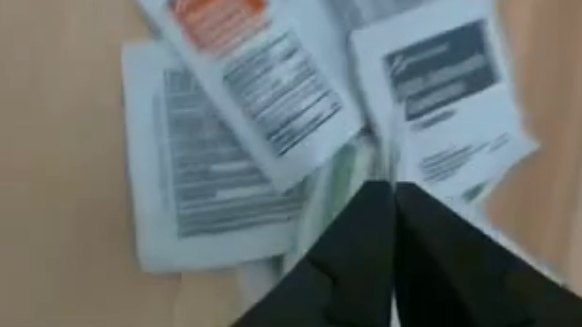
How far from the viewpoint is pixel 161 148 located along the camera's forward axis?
0.150 m

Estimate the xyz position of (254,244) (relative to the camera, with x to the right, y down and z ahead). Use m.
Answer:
(-0.009, 0.020, 0.159)

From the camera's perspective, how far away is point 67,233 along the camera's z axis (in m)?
0.145

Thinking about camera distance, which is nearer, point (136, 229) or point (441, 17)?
point (136, 229)

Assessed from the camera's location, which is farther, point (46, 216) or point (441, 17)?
point (441, 17)

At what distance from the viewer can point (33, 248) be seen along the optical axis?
143 mm

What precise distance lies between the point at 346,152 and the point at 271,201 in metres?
0.024

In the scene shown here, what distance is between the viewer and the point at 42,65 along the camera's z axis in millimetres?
140

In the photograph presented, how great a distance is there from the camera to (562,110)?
19.3 cm

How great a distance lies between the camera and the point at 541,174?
192 millimetres

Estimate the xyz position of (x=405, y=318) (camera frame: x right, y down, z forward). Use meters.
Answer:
(0.017, 0.023, 0.092)

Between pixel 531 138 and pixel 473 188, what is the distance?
0.028m

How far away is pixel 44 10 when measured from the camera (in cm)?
13.9

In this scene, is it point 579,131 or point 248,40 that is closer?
point 248,40

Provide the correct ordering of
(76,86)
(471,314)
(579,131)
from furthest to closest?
(579,131) > (76,86) > (471,314)

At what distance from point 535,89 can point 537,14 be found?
24 mm

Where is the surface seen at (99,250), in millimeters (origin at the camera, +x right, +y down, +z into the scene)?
(-44, 20, 148)

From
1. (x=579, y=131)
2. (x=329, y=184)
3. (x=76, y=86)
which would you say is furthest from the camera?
(x=579, y=131)

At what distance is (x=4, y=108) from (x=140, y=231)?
41 millimetres

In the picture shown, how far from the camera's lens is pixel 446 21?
0.565 ft

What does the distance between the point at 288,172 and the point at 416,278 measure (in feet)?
0.258

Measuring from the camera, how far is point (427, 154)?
173mm
